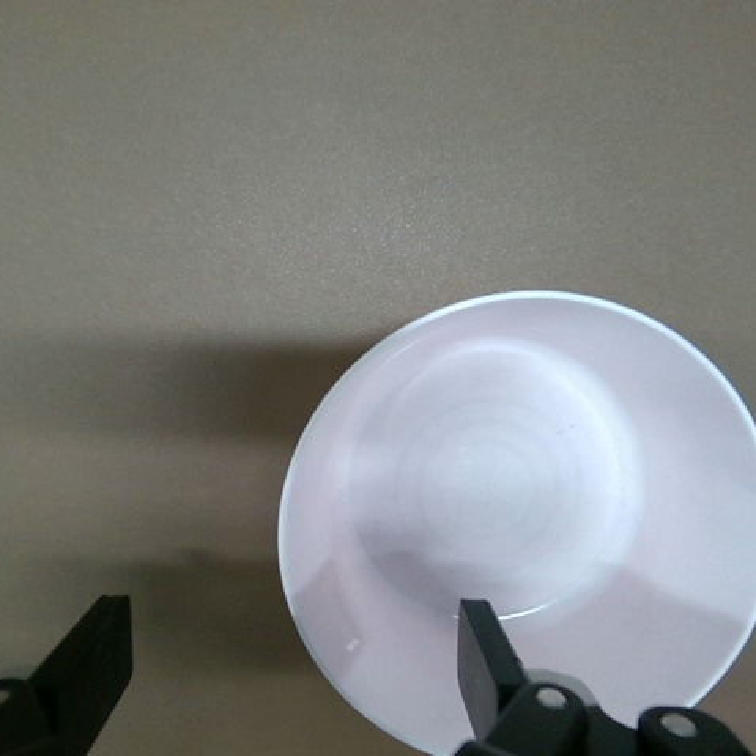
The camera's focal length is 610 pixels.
You're trying to reach the white bowl at (534,452). Move left or right?
right
Ignoring left-right and up-down, how far ahead of the fingers along the gripper's axis is the white bowl at (534,452) in cm? Digits only.
2.5
